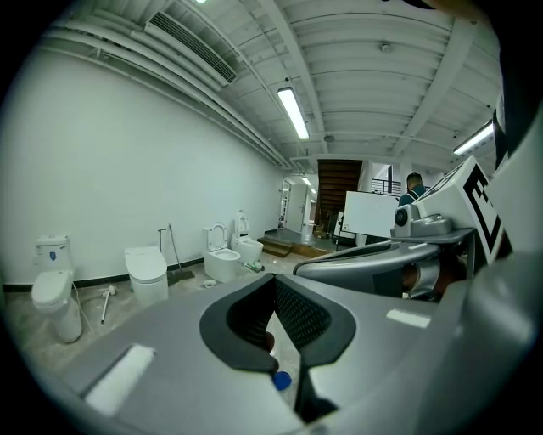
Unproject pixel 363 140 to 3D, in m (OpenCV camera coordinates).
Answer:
(2.005, -1.648, 2.306)

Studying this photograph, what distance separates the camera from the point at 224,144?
2.137 meters

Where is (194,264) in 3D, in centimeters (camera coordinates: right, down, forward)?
(-136.6, 87.4, 189.2)

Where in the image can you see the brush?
(105, 302)

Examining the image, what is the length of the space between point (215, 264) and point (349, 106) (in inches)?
122.17

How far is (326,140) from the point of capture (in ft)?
6.922

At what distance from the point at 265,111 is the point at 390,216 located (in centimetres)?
320.8

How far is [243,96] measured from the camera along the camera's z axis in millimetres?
1636

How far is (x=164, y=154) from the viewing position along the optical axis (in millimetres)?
1261

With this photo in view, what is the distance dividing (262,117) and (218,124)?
891 mm

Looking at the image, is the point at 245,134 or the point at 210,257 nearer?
the point at 210,257

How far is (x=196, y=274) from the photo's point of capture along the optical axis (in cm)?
161.5

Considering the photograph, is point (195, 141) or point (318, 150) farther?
point (318, 150)

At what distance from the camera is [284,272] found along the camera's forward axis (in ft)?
7.178

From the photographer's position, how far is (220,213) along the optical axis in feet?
7.662

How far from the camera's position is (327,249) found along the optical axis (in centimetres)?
301.2

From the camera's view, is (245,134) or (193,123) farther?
(245,134)

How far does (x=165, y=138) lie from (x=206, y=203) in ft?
3.825
